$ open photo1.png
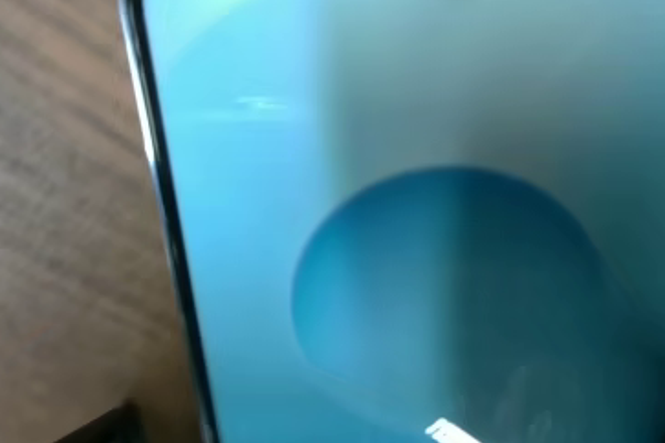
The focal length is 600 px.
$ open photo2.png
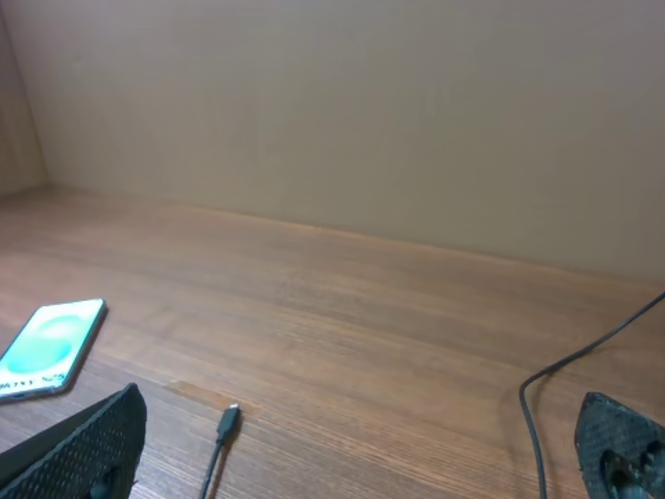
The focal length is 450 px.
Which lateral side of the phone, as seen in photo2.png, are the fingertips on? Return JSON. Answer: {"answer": "right"}
